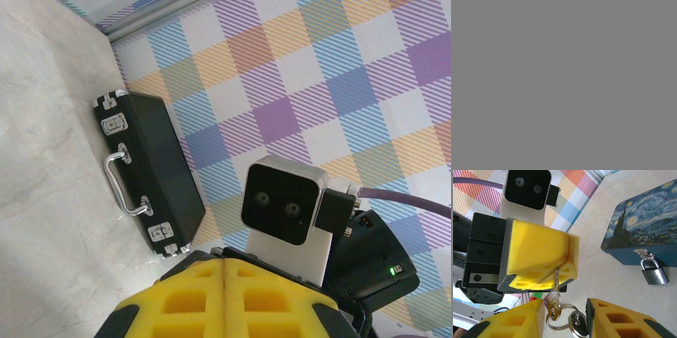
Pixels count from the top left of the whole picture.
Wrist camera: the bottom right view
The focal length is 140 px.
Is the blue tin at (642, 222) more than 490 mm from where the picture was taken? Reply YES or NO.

NO

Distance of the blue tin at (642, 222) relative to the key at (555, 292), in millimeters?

roughly 218 mm

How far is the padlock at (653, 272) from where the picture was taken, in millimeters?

roughly 226 mm

